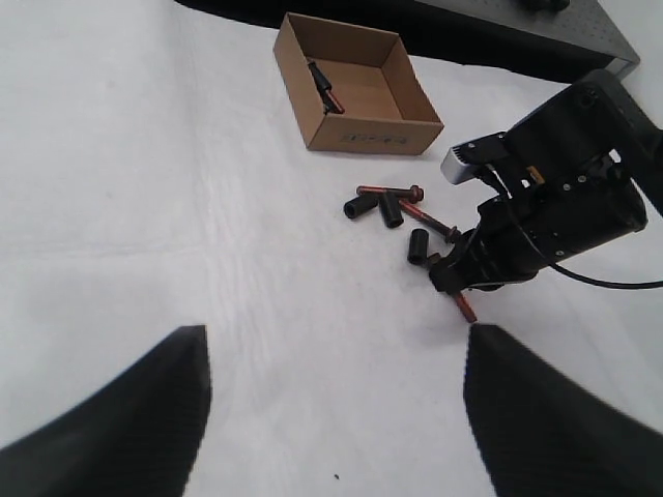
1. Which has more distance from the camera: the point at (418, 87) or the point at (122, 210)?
the point at (418, 87)
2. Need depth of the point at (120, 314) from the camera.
approximately 36.9cm
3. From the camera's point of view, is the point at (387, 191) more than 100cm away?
no
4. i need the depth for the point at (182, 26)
approximately 56.0cm
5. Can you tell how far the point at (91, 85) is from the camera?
approximately 46.7cm
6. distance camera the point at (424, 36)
approximately 76.9cm
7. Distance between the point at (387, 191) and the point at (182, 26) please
approximately 28.6cm
